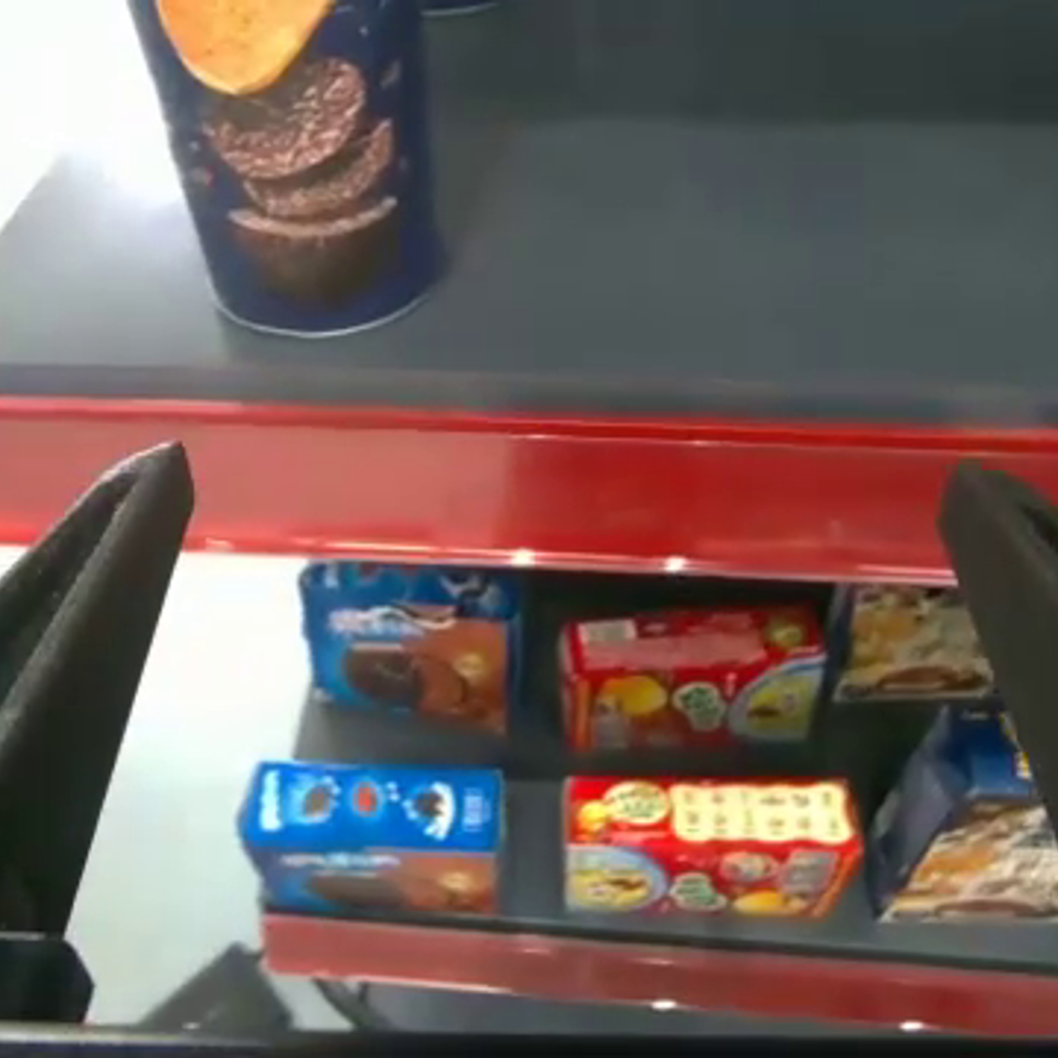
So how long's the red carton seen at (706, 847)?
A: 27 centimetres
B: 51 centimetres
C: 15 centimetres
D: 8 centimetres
C
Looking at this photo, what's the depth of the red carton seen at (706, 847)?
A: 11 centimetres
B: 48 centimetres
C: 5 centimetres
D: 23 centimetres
B
